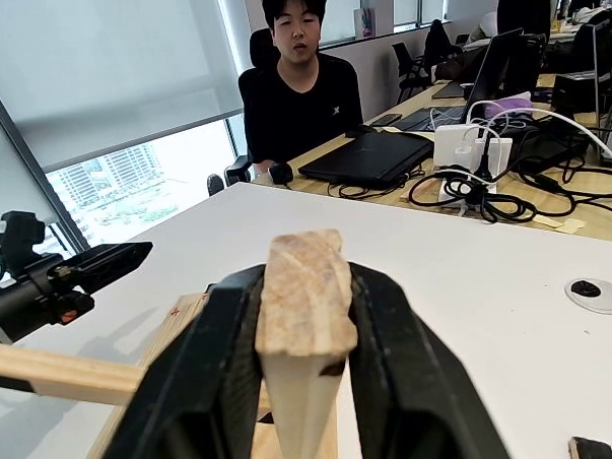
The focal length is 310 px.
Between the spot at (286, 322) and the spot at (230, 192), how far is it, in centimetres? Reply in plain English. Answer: Going straight from the spot at (230, 192) to the spot at (286, 322) covers 67.2 cm.
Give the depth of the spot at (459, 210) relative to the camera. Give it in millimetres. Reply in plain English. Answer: The z-distance from the camera to the spot at (459, 210) is 495 mm.
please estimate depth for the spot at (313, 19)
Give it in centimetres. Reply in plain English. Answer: The spot at (313, 19) is at a depth of 93.6 cm.
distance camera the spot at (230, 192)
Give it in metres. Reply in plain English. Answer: The camera sees the spot at (230, 192) at a depth of 0.712 m.
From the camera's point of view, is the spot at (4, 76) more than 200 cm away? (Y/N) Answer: N
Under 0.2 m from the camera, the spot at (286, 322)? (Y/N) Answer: Y
